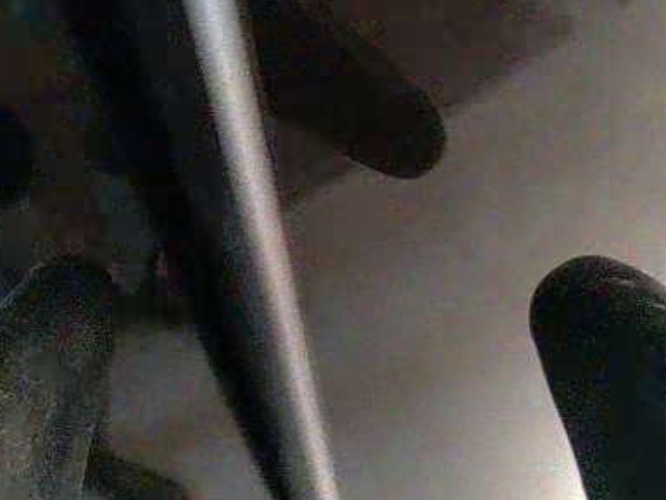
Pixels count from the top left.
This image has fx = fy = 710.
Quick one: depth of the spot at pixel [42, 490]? approximately 2.5 in
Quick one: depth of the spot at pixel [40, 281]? approximately 3.4 in
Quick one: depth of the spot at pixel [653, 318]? approximately 3.2 in
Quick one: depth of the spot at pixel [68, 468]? approximately 2.7 in
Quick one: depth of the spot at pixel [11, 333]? approximately 2.7 in
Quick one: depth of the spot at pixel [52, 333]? approximately 2.8 in
